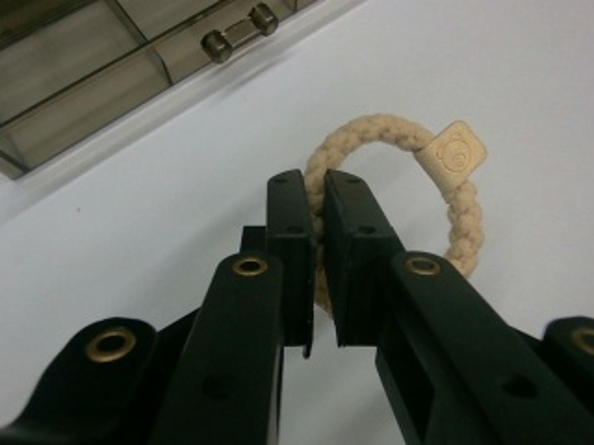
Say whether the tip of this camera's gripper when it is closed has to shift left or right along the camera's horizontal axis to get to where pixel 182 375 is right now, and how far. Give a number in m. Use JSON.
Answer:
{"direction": "left", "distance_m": 0.017}

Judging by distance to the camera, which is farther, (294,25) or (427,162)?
(294,25)

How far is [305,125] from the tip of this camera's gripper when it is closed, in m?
0.086

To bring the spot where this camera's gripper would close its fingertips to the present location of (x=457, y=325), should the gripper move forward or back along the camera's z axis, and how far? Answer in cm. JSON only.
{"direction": "back", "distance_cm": 4.7}

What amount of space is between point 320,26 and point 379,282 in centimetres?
16.6

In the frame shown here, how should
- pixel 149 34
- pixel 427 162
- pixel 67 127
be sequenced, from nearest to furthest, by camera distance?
pixel 427 162 < pixel 67 127 < pixel 149 34

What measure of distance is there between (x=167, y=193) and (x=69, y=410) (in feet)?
0.431

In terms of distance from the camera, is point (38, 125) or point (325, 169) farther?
point (38, 125)

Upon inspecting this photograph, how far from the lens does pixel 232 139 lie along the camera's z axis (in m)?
0.181

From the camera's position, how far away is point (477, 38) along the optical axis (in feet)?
0.665

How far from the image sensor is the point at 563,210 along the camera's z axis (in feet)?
0.565

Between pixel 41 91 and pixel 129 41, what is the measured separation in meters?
0.047

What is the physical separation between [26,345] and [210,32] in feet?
0.480

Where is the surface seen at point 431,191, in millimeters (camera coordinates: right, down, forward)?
(57, -13, 174)

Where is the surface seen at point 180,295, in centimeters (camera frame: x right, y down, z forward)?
(-4.6, 2.9, 15.7)

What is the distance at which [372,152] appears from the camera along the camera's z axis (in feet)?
0.591

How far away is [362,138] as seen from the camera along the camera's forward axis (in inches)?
4.21

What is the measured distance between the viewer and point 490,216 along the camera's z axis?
17.1 centimetres

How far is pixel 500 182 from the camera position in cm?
17.6

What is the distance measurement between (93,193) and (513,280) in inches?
6.98

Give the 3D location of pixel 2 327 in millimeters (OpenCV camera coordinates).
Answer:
(-114, 41, 152)

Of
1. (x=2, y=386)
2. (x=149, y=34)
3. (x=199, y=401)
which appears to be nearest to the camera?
(x=199, y=401)

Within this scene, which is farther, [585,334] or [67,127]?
[67,127]

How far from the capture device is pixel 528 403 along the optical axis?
48mm

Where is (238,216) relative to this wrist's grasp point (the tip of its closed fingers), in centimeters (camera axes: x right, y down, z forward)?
(-2.6, 0.2, 6.1)

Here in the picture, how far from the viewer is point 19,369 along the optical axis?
5.78 inches

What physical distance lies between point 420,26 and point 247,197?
12.5cm
